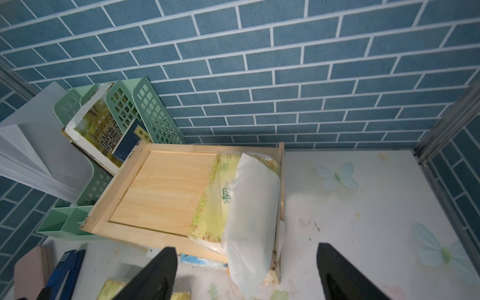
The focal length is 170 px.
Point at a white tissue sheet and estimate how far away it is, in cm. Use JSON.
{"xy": [249, 233], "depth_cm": 18.8}
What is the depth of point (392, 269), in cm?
35.4
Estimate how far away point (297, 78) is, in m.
0.409
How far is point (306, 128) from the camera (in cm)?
52.0
